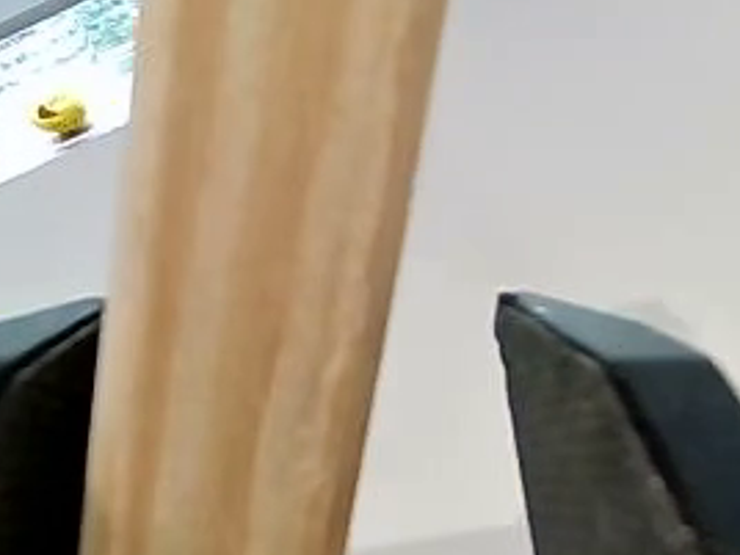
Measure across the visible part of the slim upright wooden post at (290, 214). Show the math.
Physical span ≈ 2.2 cm
Opposite edges: (127, 199), (405, 225)
Apparent span = √((405 − 127)² + (225 − 199)²) = 279 px
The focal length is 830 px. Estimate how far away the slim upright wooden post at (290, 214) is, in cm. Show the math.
Depth = focal length × physical span ÷ apparent span = 830 × 2.2 ÷ 279 = 6.5 cm
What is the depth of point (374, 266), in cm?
6.7
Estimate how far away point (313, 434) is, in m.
0.07
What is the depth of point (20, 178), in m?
0.61
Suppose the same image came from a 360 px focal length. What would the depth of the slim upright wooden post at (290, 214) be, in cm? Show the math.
Depth = focal length × physical span ÷ apparent span = 360 × 2.2 ÷ 279 = 2.8 cm
